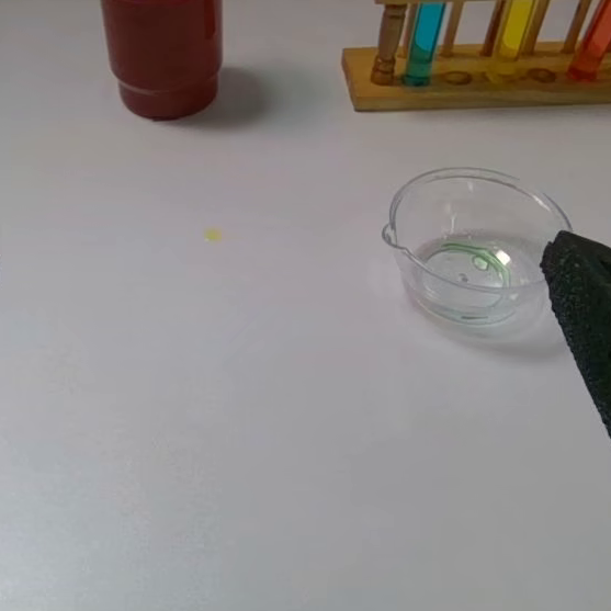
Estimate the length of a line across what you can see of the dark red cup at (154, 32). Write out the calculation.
Real span ≈ 7.3 cm
Edge pixels: (105, 32), (221, 32)
Span in the image = 221 - 105 = 116 px
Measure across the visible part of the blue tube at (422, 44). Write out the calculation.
Real span ≈ 5.7 cm
Edge pixels: (414, 85), (432, 3)
Span in the image = √((432 - 414)² + (85 - 3)²) = 84 px
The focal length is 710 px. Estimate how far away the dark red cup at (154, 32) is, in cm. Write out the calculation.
Distance from the camera = focal length × real span / span in the image = 710 × 7.3 / 116 = 44.7 cm
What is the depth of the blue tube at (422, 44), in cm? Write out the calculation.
Distance from the camera = focal length × real span / span in the image = 710 × 5.7 / 84 = 48.2 cm
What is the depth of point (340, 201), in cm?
41.7
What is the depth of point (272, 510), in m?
0.292
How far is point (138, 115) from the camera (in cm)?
48.7
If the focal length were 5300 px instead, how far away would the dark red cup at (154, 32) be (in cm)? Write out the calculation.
Distance from the camera = focal length × real span / span in the image = 5300 × 7.3 / 116 = 333.5 cm
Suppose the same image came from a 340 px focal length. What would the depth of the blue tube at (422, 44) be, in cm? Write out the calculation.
Distance from the camera = focal length × real span / span in the image = 340 × 5.7 / 84 = 23.1 cm
